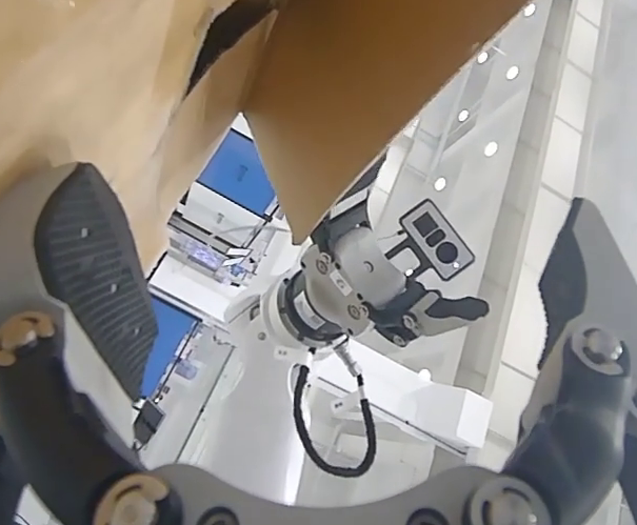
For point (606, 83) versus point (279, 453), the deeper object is point (606, 83).
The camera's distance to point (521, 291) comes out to 7.28 metres.
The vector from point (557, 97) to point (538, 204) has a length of 1.61 metres.
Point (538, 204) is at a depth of 7.14 metres.
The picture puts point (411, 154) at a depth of 8.18 metres.
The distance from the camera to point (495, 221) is 7.44 metres.
